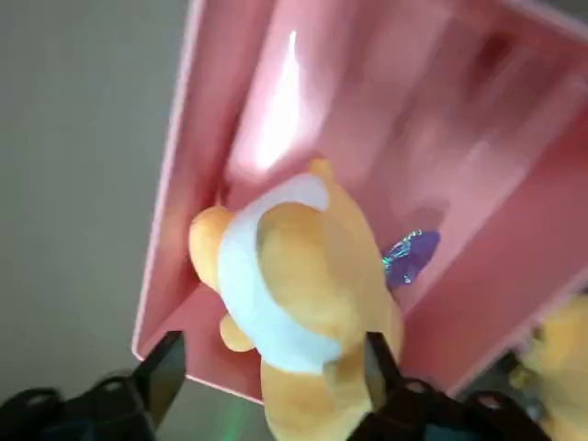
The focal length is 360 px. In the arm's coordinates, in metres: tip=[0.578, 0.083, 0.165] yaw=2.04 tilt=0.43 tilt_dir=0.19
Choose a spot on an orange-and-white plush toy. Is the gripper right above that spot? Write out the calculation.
Orange-and-white plush toy: at (303, 285)
Where the gripper would land: (282, 314)
Error right in the picture ≈ 0.009 m
Error up in the picture ≈ 0.013 m
Picture right, in the arm's axes = (cos(yaw), sin(yaw)) = (cos(2.04), sin(2.04)) = (-0.452, 0.892)
Picture up, in the arm's axes = (-sin(yaw), cos(yaw)) = (-0.892, -0.452)
Move = error right * picture right + error up * picture up = 0.009 * (-0.452, 0.892) + 0.013 * (-0.892, -0.452) = (-0.016, 0.002) m
Target = tip + move = (0.578, 0.083) + (-0.016, 0.002) = (0.562, 0.085) m
Distance to move = sqrt((-0.016)^2 + 0.002^2) = 0.016 m
Lined up (within 0.02 m)? 0.016 < 0.02, so yes
